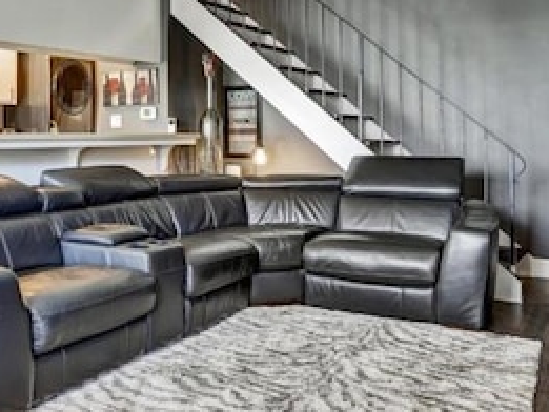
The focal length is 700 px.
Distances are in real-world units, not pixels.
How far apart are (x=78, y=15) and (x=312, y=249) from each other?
102 inches

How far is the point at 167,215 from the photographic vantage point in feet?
15.3

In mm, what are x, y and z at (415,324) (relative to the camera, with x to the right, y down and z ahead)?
(769, 668, 4221)

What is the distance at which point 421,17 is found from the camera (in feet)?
21.2

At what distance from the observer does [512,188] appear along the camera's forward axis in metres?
6.12

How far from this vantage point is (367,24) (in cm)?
673

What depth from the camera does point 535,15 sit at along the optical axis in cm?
605

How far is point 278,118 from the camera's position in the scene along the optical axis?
7.26 metres

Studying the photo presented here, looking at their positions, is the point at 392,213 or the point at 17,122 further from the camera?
the point at 17,122

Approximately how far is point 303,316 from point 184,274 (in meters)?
0.91

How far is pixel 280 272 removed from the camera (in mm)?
4559

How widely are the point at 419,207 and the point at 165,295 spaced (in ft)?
6.91

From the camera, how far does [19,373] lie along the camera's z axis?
2510 mm

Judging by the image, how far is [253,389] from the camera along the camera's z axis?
3.01m

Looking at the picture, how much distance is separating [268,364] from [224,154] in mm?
4307

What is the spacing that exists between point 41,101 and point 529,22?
4603 millimetres

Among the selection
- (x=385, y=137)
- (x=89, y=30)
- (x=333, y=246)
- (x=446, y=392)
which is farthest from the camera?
(x=385, y=137)

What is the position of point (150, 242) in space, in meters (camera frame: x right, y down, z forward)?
(-0.68, 0.20, 3.74)

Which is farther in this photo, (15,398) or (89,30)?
(89,30)

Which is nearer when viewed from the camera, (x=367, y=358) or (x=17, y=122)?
(x=367, y=358)

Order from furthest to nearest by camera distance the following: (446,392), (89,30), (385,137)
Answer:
(385,137) > (89,30) > (446,392)

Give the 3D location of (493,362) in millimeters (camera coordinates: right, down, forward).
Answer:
(1002, 734, 3589)

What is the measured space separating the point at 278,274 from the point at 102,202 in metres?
1.21
